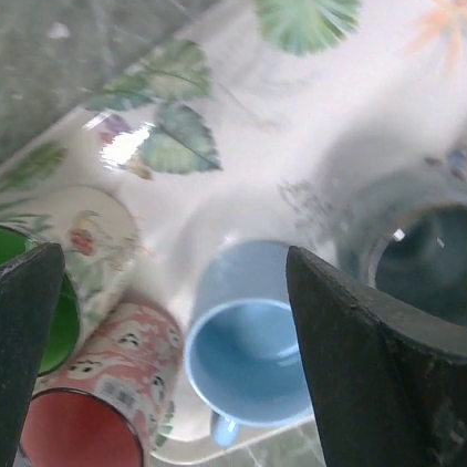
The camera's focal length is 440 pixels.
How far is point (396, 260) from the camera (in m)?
0.313
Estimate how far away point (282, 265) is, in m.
0.294
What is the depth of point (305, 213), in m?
0.323
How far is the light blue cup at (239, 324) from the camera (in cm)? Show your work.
True size ≈ 12.4 cm
Edges: (228, 248), (254, 426)
Size in pixels = √((254 - 228)² + (426 - 248)²) = 180 px
Distance = focal length × true size / size in pixels = 440 × 12.4 / 180 = 30.3 cm
